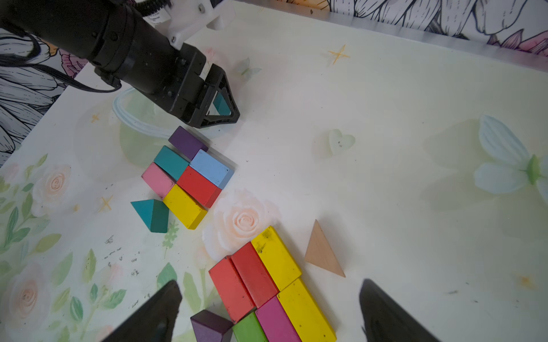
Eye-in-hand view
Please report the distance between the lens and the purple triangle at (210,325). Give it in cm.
19.9 cm

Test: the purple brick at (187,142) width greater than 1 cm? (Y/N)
Y

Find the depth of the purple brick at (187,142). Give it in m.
0.286 m

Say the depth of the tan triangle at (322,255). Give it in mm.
191 mm

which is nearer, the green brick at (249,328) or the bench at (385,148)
the green brick

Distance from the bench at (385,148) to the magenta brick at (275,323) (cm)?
22.1 cm

